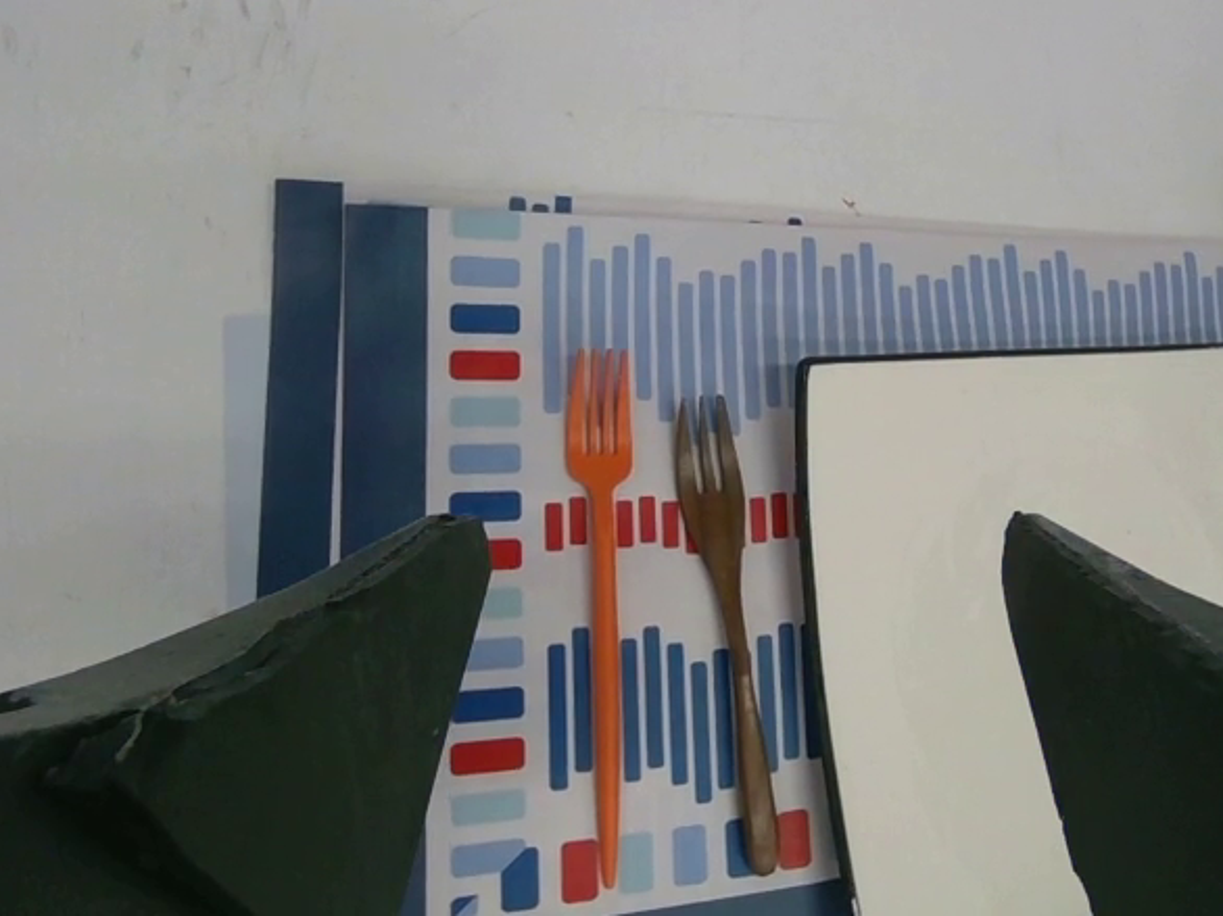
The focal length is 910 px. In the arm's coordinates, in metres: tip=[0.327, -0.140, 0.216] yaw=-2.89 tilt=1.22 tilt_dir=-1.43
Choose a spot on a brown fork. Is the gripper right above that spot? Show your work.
Brown fork: pixel (727, 606)
Where the gripper would land: (602, 633)
Error right in the image ≈ 0.044 m
Error up in the image ≈ 0.010 m
Image right, in the arm's axes = (cos(yaw), sin(yaw)) = (cos(-2.89), sin(-2.89)) = (-0.969, -0.249)
Image up, in the arm's axes = (-sin(yaw), cos(yaw)) = (0.249, -0.969)
Move = error right · image right + error up · image up = 0.044 · (-0.969, -0.249) + 0.010 · (0.249, -0.969) = (-0.040, -0.021) m
Target = tip + move = (0.327, -0.140) + (-0.040, -0.021) = (0.287, -0.161) m
Distance to move = √((-0.040)² + (-0.021)²) = 0.045 m
Lined up (within 0.02 m)? 0.045 ≥ 0.02, so no
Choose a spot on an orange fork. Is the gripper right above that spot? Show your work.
Orange fork: pixel (600, 583)
Where the gripper would land: (602, 633)
Error right in the image ≈ -0.002 m
Error up in the image ≈ 0.016 m
Image right, in the arm's axes = (cos(yaw), sin(yaw)) = (cos(-2.89), sin(-2.89)) = (-0.969, -0.249)
Image up, in the arm's axes = (-sin(yaw), cos(yaw)) = (0.249, -0.969)
Move = error right · image right + error up · image up = -0.002 · (-0.969, -0.249) + 0.016 · (0.249, -0.969) = (0.006, -0.015) m
Target = tip + move = (0.327, -0.140) + (0.006, -0.015) = (0.333, -0.155) m
Distance to move = √(0.006² + (-0.015)²) = 0.016 m
Lined up (within 0.02 m)? 0.016 < 0.02, so yes
